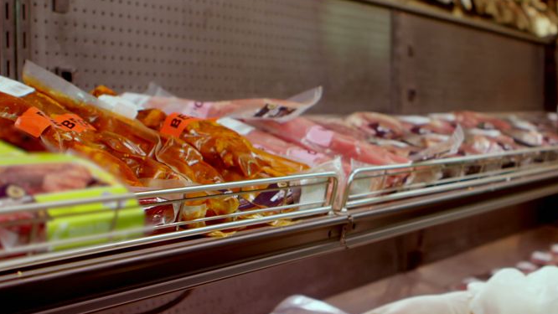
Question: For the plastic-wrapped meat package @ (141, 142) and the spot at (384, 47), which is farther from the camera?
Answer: Probably the spot at (384, 47).

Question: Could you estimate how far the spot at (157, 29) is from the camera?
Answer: Roughly 1.37 m.

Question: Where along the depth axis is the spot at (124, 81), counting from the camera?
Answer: 1.32 m.

